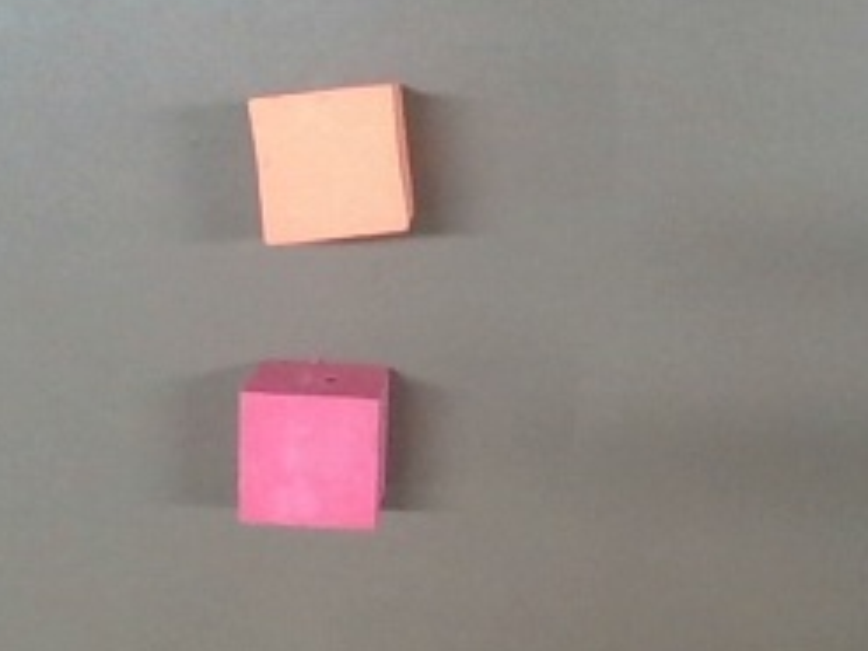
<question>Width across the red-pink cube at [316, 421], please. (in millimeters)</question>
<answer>63 millimetres</answer>
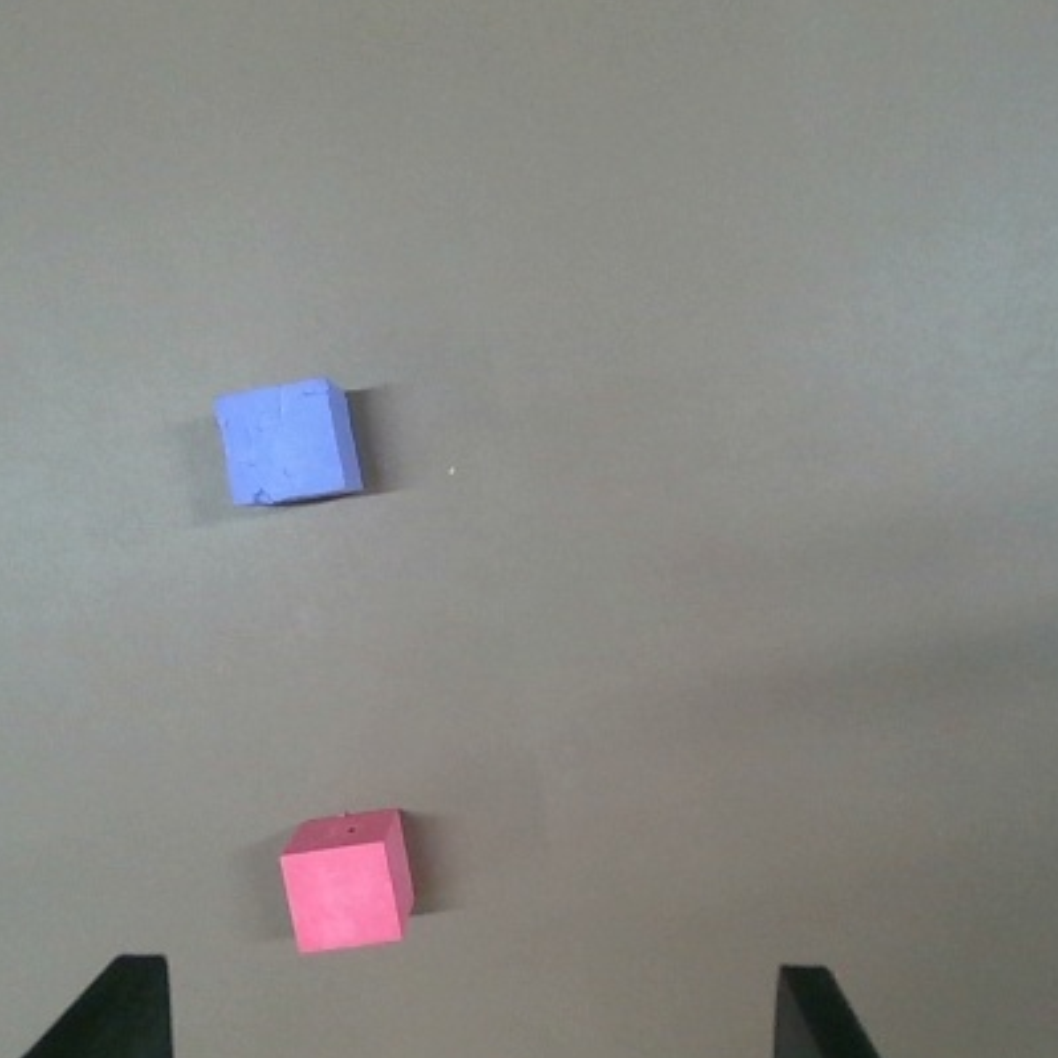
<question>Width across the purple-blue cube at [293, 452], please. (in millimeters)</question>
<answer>67 millimetres</answer>
